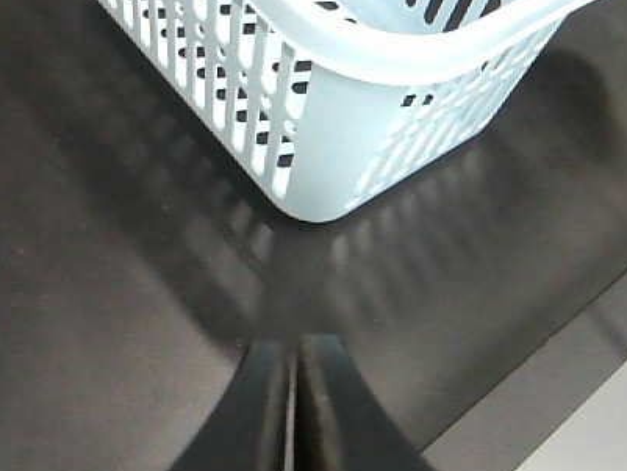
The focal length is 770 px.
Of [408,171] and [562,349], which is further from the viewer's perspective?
[408,171]

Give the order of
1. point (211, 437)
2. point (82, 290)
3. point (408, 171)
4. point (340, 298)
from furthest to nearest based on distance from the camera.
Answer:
point (408, 171) → point (340, 298) → point (82, 290) → point (211, 437)

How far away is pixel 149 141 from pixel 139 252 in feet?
0.223

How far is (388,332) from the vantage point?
0.369 m

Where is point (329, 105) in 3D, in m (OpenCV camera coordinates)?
(0.006, -0.051, 0.300)

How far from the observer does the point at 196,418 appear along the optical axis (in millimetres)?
327

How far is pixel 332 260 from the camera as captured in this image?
0.385 meters

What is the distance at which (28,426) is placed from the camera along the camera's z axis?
311 mm

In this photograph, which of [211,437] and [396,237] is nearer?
[211,437]

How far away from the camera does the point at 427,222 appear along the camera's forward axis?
409mm

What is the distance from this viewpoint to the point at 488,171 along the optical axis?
0.436 meters

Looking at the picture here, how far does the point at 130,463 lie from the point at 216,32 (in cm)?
18.3

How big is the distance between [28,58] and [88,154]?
0.239 feet

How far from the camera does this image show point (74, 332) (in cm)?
33.6

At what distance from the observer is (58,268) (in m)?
0.351

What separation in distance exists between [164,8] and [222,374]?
0.179 meters

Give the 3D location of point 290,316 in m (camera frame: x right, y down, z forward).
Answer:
(-0.011, 0.038, 0.363)

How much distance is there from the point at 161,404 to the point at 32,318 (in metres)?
0.069

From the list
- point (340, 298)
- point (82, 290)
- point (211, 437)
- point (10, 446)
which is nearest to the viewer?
point (211, 437)

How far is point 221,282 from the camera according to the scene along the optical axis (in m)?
0.365

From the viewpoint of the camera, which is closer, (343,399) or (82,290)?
(343,399)

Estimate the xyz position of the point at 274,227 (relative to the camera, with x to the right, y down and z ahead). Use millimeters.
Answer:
(-20, -4, 388)

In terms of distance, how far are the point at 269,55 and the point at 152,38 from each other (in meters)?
0.101
